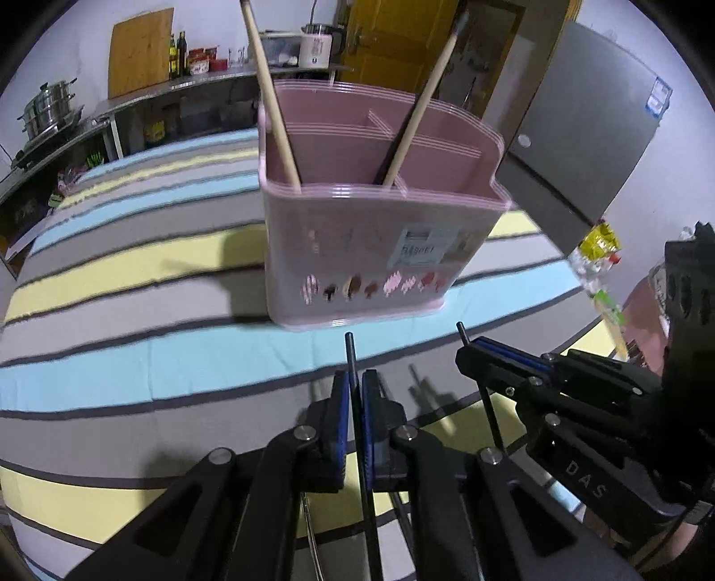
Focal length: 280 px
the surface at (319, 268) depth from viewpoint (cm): 15.2
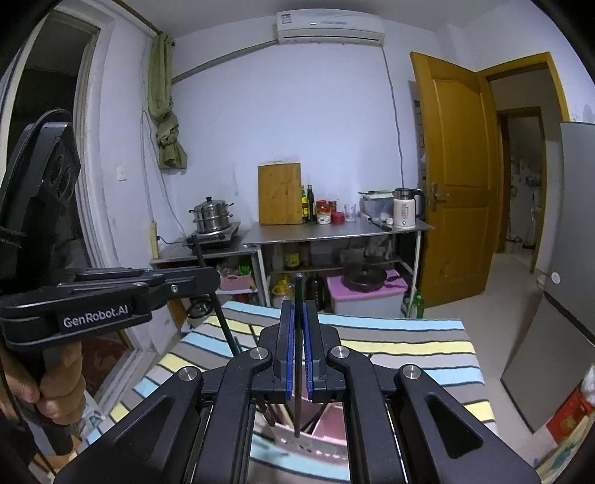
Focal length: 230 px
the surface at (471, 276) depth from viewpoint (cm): 150.7
